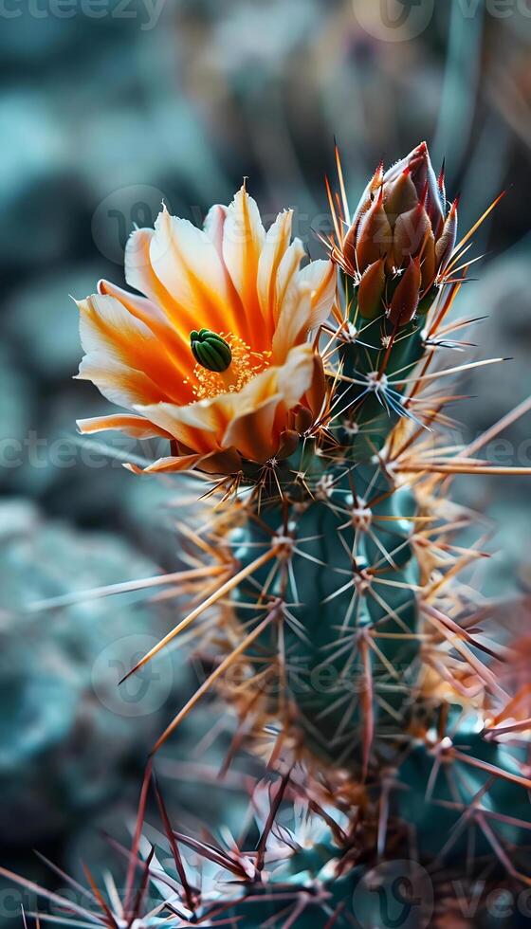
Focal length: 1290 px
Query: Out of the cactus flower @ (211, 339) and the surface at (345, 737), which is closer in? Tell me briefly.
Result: The cactus flower @ (211, 339), it seems.
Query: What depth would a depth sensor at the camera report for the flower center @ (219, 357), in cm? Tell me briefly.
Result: Roughly 27.3 cm.
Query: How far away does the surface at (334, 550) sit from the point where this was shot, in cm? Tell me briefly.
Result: Approximately 30.5 cm.
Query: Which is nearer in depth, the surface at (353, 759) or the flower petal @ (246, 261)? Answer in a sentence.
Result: That would be the flower petal @ (246, 261).
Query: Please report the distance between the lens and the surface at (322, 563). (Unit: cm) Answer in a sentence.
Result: I'd say 30.3 cm.
